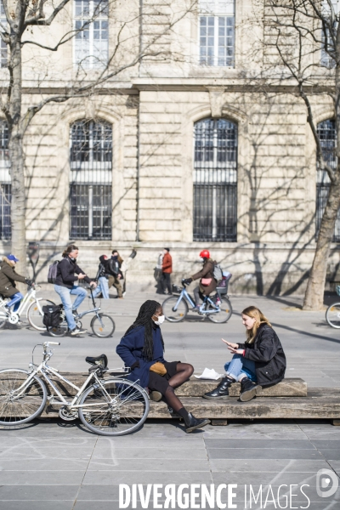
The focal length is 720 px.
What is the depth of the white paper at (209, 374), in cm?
814.1
